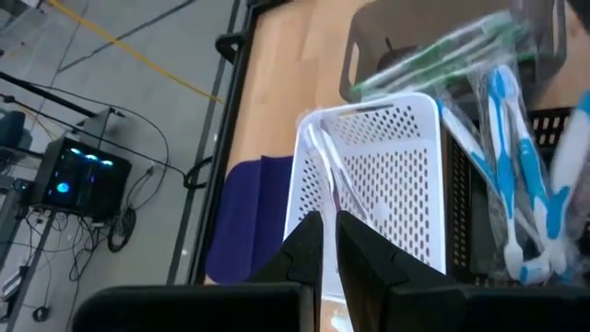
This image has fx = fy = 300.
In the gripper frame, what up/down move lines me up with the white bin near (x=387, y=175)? 0.073 m down.
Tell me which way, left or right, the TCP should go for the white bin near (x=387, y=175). right
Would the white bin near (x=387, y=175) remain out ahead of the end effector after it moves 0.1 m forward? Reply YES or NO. YES.
